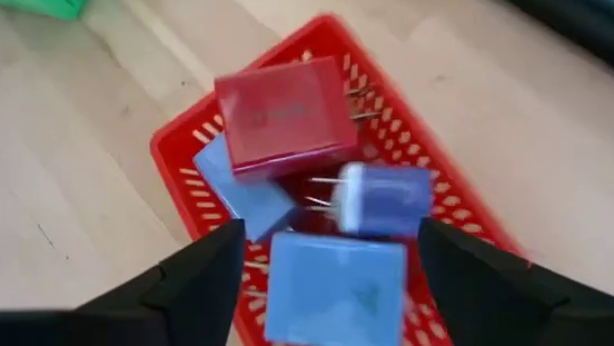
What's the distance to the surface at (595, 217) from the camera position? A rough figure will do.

18 centimetres

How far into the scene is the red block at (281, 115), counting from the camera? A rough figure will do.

16 centimetres

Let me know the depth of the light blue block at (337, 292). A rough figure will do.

15 centimetres

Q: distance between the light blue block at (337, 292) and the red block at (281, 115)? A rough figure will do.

8 centimetres

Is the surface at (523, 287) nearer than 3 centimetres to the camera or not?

No

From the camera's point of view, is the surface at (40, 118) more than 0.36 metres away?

No

